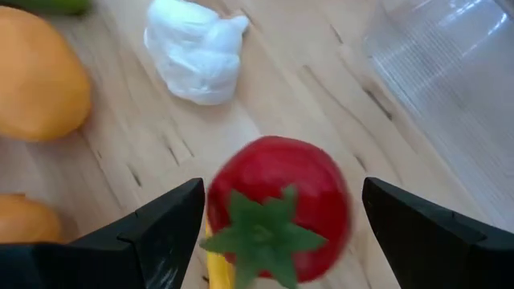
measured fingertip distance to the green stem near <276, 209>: 0.015 m
